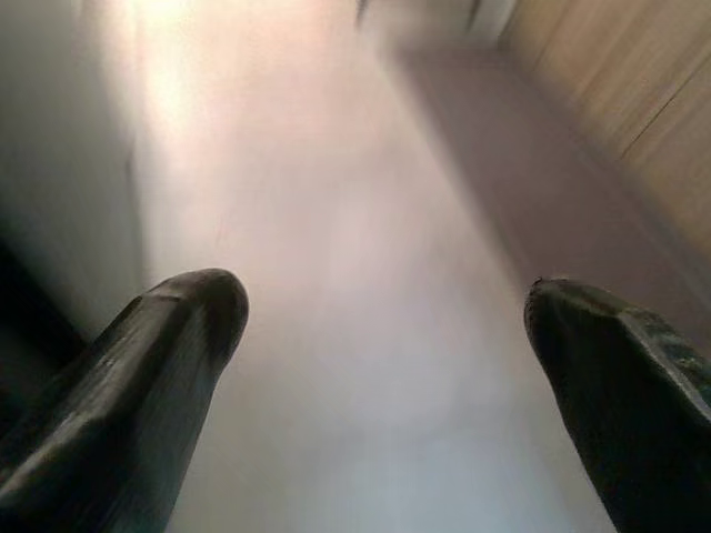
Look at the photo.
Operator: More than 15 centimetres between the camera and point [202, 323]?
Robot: No.
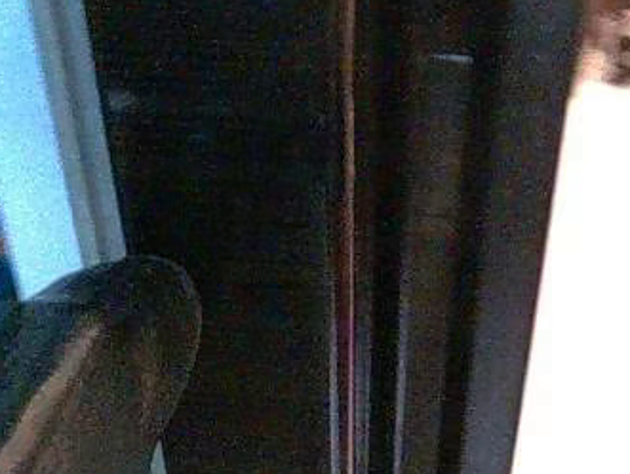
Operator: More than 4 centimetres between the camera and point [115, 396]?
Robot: Yes.
